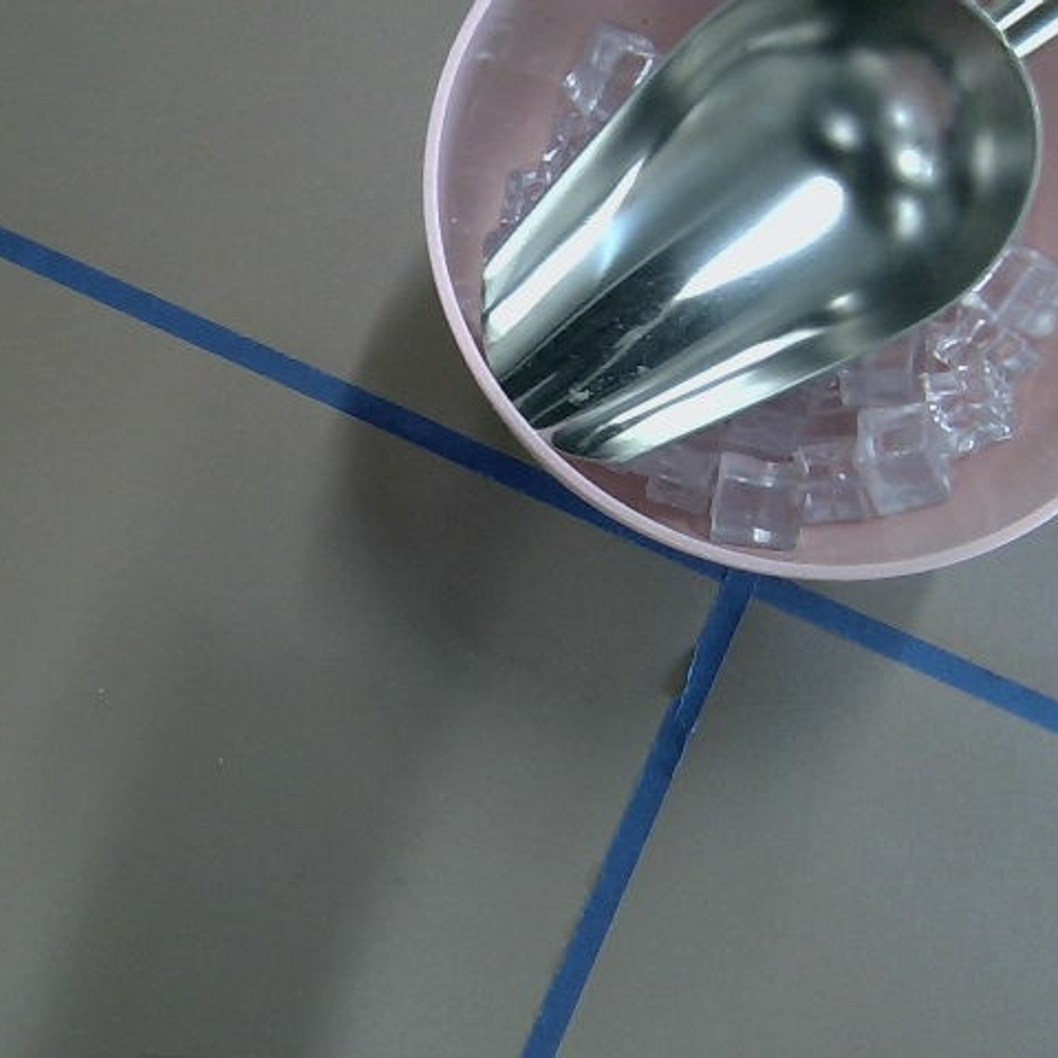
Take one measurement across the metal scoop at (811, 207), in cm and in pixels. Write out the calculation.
Real size: about 9.6 cm
Opposite edges: (662, 67), (926, 314)
Apparent size = sqrt((926 - 662)^2 + (314 - 67)^2) = 362 px
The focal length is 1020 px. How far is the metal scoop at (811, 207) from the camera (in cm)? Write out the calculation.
Depth = focal length * real size / apparent size = 1020 * 9.6 / 362 = 27.0 cm
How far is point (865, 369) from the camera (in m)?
0.299
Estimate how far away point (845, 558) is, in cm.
26.2
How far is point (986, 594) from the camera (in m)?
0.342
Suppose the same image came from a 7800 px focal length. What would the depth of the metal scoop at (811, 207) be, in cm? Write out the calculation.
Depth = focal length * real size / apparent size = 7800 * 9.6 / 362 = 206.9 cm
